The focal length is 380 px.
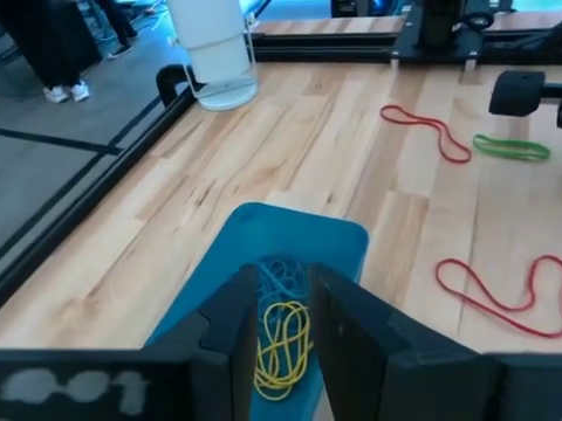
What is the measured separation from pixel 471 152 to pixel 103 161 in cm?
213.2

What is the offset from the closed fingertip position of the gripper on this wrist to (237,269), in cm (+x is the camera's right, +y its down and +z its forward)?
(-4.4, 3.7, 25.4)

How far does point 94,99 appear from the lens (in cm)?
279.7

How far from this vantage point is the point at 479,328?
315 millimetres

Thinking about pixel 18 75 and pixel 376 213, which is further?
pixel 18 75

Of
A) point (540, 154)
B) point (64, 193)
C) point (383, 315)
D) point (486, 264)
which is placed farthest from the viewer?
point (64, 193)

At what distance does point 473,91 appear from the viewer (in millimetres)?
550

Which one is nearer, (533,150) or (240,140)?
(533,150)

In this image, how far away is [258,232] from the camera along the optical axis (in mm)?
364

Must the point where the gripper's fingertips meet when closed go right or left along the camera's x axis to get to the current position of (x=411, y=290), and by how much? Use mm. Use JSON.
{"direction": "right", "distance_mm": 114}

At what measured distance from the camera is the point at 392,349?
0.062 m

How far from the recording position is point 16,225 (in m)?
1.879

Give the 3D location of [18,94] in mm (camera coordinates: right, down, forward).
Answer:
(-2294, -1018, 3118)

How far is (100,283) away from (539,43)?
0.668 metres

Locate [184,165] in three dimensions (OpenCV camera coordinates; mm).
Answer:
(-139, -64, 534)

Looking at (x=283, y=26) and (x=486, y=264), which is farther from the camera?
(x=283, y=26)

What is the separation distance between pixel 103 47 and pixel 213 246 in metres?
3.879

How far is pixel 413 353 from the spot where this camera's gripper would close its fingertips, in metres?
0.054

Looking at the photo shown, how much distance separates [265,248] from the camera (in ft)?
1.219

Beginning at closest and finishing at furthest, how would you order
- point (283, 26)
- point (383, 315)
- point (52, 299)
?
point (383, 315) < point (52, 299) < point (283, 26)

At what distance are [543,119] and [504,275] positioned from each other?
25.0 cm

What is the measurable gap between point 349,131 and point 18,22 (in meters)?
2.999

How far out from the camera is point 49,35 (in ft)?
8.633

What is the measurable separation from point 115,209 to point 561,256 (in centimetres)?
48.7

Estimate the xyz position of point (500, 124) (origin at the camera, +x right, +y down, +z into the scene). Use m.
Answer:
(0.270, -0.106, 0.489)

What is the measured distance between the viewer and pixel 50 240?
0.448 m

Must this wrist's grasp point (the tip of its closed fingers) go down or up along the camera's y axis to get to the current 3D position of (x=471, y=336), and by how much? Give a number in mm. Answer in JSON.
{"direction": "down", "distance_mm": 80}
